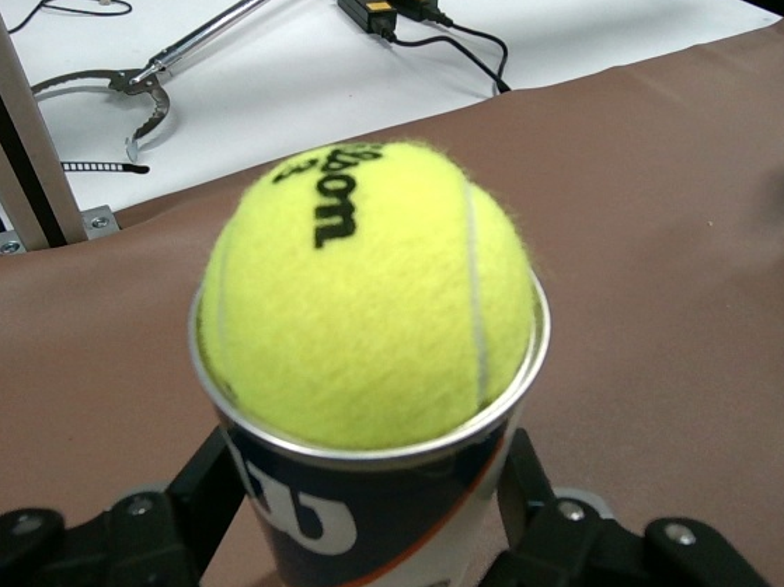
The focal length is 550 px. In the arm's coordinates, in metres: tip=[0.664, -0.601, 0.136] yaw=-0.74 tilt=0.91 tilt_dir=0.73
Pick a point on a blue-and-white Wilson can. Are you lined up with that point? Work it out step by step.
Blue-and-white Wilson can: pixel (359, 521)
Going straight down, the gripper lands at: (371, 470)
Gap right in the picture ≈ -0.004 m
Gap up in the picture ≈ -0.035 m
Picture right, in the arm's axes = (cos(yaw), sin(yaw)) = (cos(-0.74), sin(-0.74)) = (0.738, -0.674)
Picture up, in the arm's axes = (-sin(yaw), cos(yaw)) = (0.674, 0.738)
Move = gap right × picture right + gap up × picture up = -0.004 × (0.738, -0.674) + (-0.035) × (0.674, 0.738) = (-0.027, -0.023) m
New position = tip + move = (0.664, -0.601) + (-0.027, -0.023) = (0.637, -0.624) m
Distance to move = √((-0.027)² + (-0.023)²) = 0.035 m
Lined up (within 0.02 m)? 0.035 ≥ 0.02, so no
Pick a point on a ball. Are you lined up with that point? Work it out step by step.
Ball: pixel (368, 297)
Going straight down, the gripper lands at: (371, 470)
Gap right in the picture ≈ -0.006 m
Gap up in the picture ≈ -0.017 m (as if seen from straight overhead; perspective puts the point's pixel above the landing spot)
Picture right, in the arm's axes = (cos(yaw), sin(yaw)) = (cos(-0.74), sin(-0.74)) = (0.738, -0.674)
Picture up, in the arm's axes = (-sin(yaw), cos(yaw)) = (0.674, 0.738)
Move = gap right × picture right + gap up × picture up = -0.006 × (0.738, -0.674) + (-0.017) × (0.674, 0.738) = (-0.016, -0.009) m
New position = tip + move = (0.664, -0.601) + (-0.016, -0.009) = (0.648, -0.610) m
Distance to move = √((-0.016)² + (-0.009)²) = 0.018 m
Lined up (within 0.02 m)? 0.018 < 0.02, so yes
